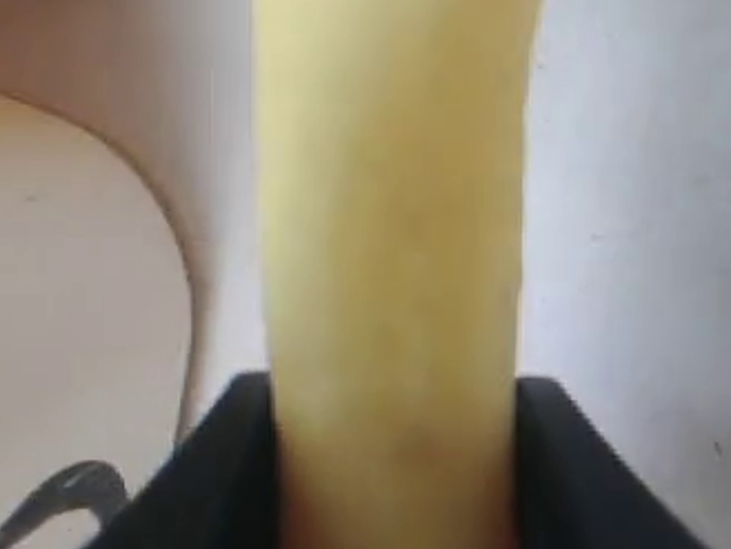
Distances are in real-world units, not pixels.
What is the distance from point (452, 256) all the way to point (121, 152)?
174 millimetres

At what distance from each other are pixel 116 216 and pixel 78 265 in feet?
0.060

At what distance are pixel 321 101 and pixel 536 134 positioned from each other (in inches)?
4.88

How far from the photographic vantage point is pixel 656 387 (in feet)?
0.704

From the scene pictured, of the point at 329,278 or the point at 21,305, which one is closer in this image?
the point at 329,278

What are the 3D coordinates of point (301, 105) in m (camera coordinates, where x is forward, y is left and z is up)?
(0.094, 0.006, 0.015)

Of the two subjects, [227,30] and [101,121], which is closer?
[227,30]

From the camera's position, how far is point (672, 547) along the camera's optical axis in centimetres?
8.6

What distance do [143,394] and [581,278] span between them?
96 mm

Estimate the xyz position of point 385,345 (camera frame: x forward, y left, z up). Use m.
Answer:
(0.095, -0.002, -0.006)

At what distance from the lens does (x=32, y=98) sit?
0.871 feet

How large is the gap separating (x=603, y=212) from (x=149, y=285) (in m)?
0.096

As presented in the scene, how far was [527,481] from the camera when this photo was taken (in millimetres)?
102

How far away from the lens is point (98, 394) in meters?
0.224

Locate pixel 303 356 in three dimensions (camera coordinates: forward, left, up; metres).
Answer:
(0.096, 0.005, -0.007)

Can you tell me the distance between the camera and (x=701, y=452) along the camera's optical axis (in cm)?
21.5

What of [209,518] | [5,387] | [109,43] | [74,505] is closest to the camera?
[209,518]

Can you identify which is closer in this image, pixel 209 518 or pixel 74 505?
pixel 209 518

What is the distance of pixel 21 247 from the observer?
0.682ft

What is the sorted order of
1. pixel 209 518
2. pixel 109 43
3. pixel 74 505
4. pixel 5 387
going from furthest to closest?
pixel 109 43, pixel 74 505, pixel 5 387, pixel 209 518

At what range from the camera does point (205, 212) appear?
0.249m

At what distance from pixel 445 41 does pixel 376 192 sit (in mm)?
14

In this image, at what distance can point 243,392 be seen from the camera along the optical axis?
4.41 inches
